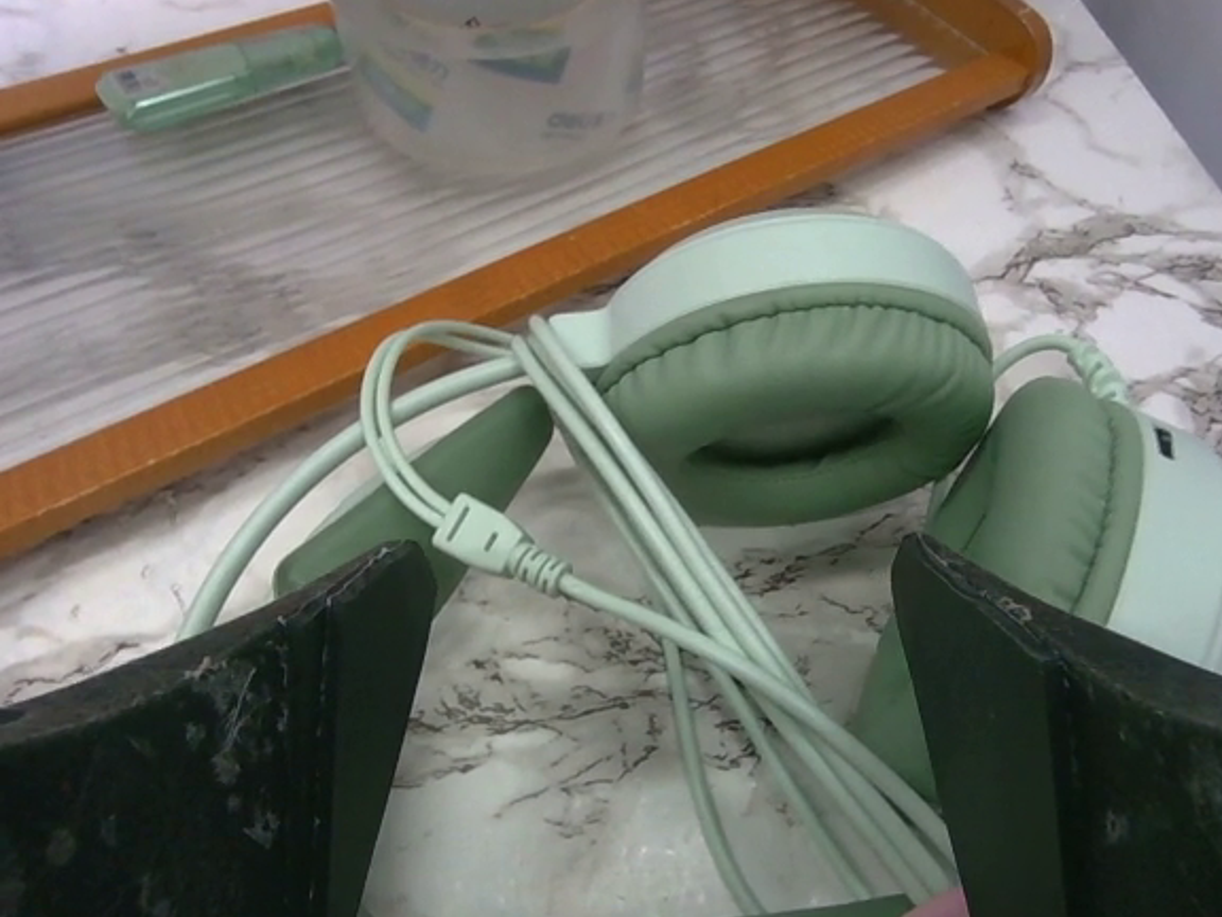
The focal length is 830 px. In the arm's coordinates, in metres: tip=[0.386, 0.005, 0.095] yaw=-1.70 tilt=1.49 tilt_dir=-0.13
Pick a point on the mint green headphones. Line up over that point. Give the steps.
Mint green headphones: at (794, 370)
Going straight down, the gripper lands at: (650, 602)
Gap right in the image ≈ 0.029 m
Gap up in the image ≈ 0.048 m
Image right, in the arm's axes = (cos(yaw), sin(yaw)) = (cos(-1.70), sin(-1.70)) = (-0.129, -0.992)
Image up, in the arm's axes = (-sin(yaw), cos(yaw)) = (0.992, -0.129)
Move = gap right × image right + gap up × image up = 0.029 × (-0.129, -0.992) + 0.048 × (0.992, -0.129) = (0.044, -0.035) m
Goal = tip + move = (0.386, 0.005) + (0.044, -0.035) = (0.430, -0.030) m
Distance to move = √(0.044² + (-0.035)²) = 0.056 m
Lined up before moving (within 0.02 m)? 0.056 ≥ 0.02, so no
